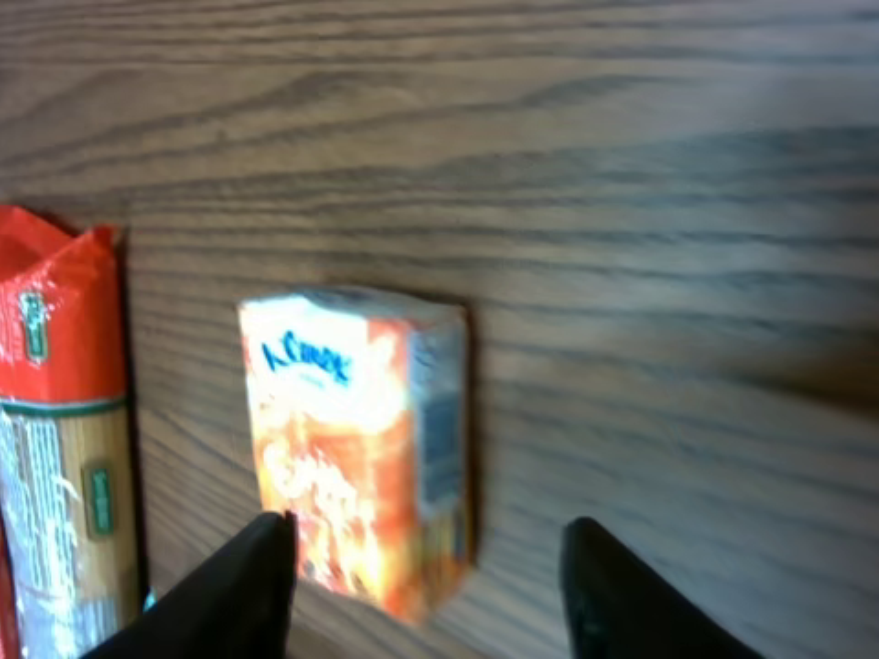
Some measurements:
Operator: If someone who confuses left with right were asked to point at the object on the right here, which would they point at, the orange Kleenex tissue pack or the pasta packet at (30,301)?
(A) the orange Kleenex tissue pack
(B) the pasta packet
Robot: B
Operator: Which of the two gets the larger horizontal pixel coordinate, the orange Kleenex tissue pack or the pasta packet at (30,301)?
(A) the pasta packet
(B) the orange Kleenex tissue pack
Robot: B
